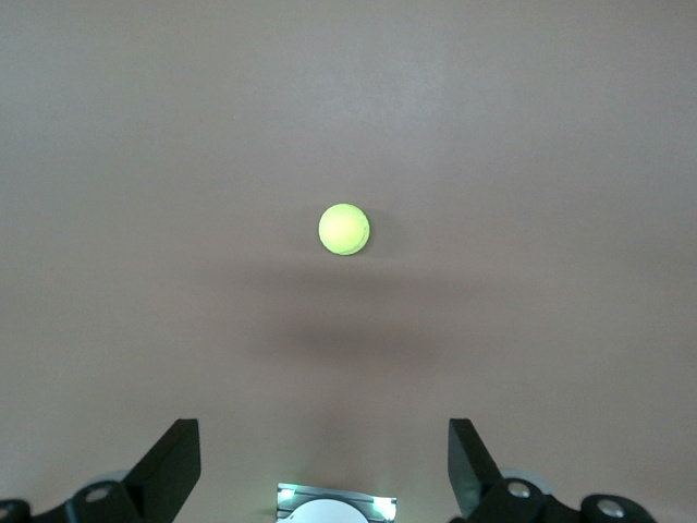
farther from camera (the spot at pixel (65, 262) vs the spot at pixel (460, 80)): The spot at pixel (65, 262).
distance from the spot at pixel (566, 89) to the tennis ball seen at (345, 230): 12.9 inches.
the tennis ball seen at (345, 230) distance from lens: 20.7 inches.
